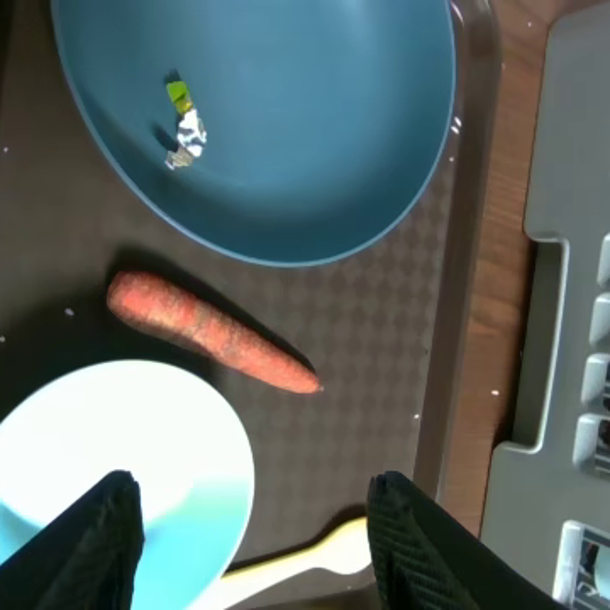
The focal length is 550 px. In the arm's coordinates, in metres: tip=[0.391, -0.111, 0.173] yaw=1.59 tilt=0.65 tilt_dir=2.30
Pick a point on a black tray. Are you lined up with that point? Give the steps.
Black tray: pixel (49, 226)
Where the gripper would land, going straight down: (55, 360)
Error right in the image: about -0.002 m
Error up in the image: about 0.060 m
Image right, in the arm's axes = (cos(yaw), sin(yaw)) = (cos(1.59), sin(1.59)) = (-0.019, 1.000)
Image up, in the arm's axes = (-sin(yaw), cos(yaw)) = (-1.000, -0.019)
Move = error right * image right + error up * image up = -0.002 * (-0.019, 1.000) + 0.060 * (-1.000, -0.019) = (-0.060, -0.003) m
Goal = tip + move = (0.391, -0.111) + (-0.060, -0.003) = (0.331, -0.114) m
Distance to move = sqrt((-0.060)^2 + (-0.003)^2) = 0.060 m
Lined up (within 0.02 m)? 0.060 >= 0.02, so no
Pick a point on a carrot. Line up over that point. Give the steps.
Carrot: pixel (151, 304)
Where the gripper would land, going straight down: (55, 360)
Error right in the image: about 0.037 m
Error up in the image: about 0.026 m
Image right, in the arm's axes = (cos(yaw), sin(yaw)) = (cos(1.59), sin(1.59)) = (-0.019, 1.000)
Image up, in the arm's axes = (-sin(yaw), cos(yaw)) = (-1.000, -0.019)
Move = error right * image right + error up * image up = 0.037 * (-0.019, 1.000) + 0.026 * (-1.000, -0.019) = (-0.027, 0.037) m
Goal = tip + move = (0.391, -0.111) + (-0.027, 0.037) = (0.364, -0.074) m
Distance to move = sqrt((-0.027)^2 + 0.037^2) = 0.046 m
Already lined up (within 0.02 m)? 0.046 >= 0.02, so no
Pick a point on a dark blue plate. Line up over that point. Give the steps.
Dark blue plate: pixel (317, 77)
Where the gripper would land, going straight down: (55, 360)
Error right in the image: about 0.138 m
Error up in the image: about 0.148 m
Image right, in the arm's axes = (cos(yaw), sin(yaw)) = (cos(1.59), sin(1.59)) = (-0.019, 1.000)
Image up, in the arm's axes = (-sin(yaw), cos(yaw)) = (-1.000, -0.019)
Move = error right * image right + error up * image up = 0.138 * (-0.019, 1.000) + 0.148 * (-1.000, -0.019) = (-0.151, 0.135) m
Goal = tip + move = (0.391, -0.111) + (-0.151, 0.135) = (0.240, 0.024) m
Distance to move = sqrt((-0.151)^2 + 0.135^2) = 0.203 m
Already lined up (within 0.02 m)? 0.203 >= 0.02, so no
